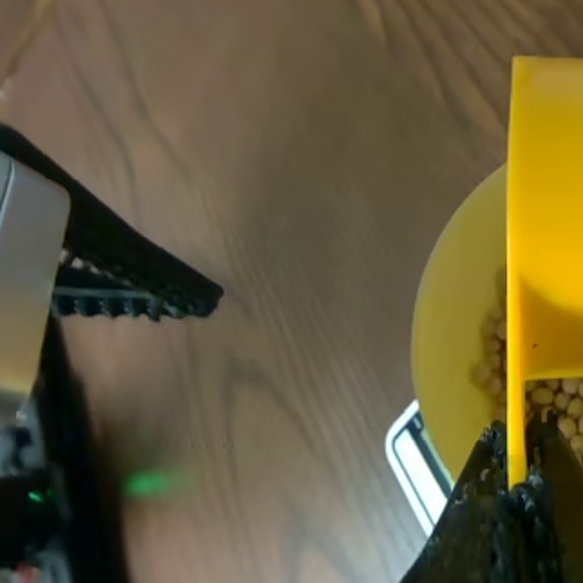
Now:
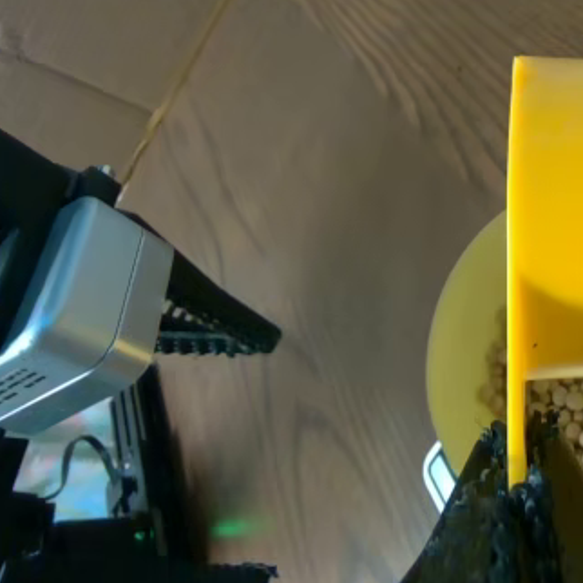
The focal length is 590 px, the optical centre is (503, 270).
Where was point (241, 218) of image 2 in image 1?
[158, 130]
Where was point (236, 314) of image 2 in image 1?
[162, 267]
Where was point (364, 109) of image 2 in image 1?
[314, 11]
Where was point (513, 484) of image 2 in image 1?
on the gripper
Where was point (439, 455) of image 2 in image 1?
[408, 427]
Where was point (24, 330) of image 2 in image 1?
out of view
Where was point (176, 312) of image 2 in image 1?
[77, 263]
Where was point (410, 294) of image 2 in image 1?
[369, 237]
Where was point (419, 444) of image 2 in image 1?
[378, 411]
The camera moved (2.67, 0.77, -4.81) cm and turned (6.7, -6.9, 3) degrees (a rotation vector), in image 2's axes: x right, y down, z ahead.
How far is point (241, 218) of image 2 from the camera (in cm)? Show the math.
Match in image 1: (158, 130)
Lens distortion: small
With the camera's turn undone = (158, 130) rotated by (-6.7, 6.9, -3) degrees = (248, 222)
Shift in x = 248 - 241 = 7 px, too small to triangulate
Depth: about 57.2 cm
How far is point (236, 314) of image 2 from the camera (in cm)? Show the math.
Match in image 1: (162, 267)
Lens distortion: small
With the camera's turn undone = (162, 267) rotated by (-6.7, 6.9, -3) degrees = (251, 350)
Shift in y = 350 - 314 = 36 px
Pixels from centre = 350 - 270 = 80 px
Depth = (focal length * move down - pixels from centre * move ahead) / shift = (590 * 0.77 - 80 * (-4.81)) / 36 = (454.3 - (-384.8)) / 36 = 839.1 / 36 = 23.3 cm
